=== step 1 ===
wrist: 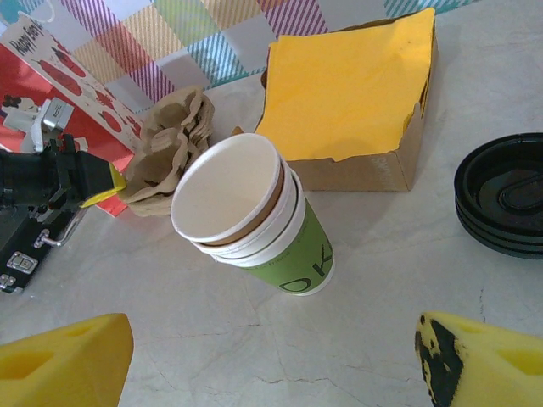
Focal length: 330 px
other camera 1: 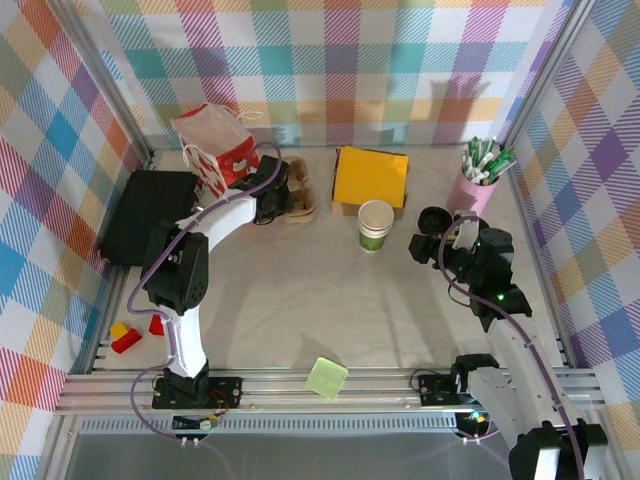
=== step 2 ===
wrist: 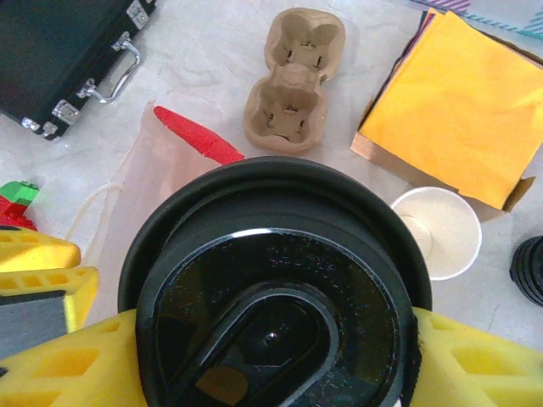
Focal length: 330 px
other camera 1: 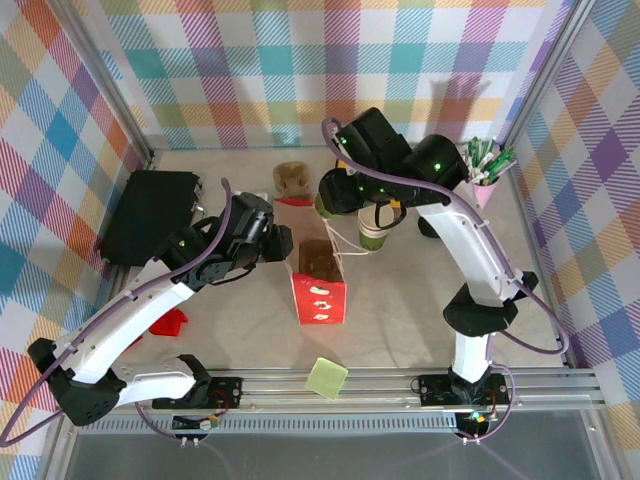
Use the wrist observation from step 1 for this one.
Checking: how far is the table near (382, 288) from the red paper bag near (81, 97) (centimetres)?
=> 45.9
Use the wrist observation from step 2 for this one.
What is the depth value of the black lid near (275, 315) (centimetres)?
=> 8.1
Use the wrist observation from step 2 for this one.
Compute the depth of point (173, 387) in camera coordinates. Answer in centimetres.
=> 7.7
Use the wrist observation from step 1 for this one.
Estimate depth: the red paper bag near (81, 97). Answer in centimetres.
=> 46.4
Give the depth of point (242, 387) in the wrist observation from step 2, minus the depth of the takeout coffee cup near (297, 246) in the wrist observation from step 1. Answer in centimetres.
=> -15.9
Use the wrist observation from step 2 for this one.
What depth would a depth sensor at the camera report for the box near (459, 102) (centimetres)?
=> 44.1
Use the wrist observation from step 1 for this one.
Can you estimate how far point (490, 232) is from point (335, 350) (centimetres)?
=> 14.7
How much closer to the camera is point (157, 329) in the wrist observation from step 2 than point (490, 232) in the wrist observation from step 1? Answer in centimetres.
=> 14.8
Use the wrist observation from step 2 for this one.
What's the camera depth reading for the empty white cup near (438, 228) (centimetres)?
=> 36.9
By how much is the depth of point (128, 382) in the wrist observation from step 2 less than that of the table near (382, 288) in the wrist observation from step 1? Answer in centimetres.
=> 20.4
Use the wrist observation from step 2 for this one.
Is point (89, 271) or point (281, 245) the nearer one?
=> point (281, 245)
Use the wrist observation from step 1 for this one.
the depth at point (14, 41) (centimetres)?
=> 40.6
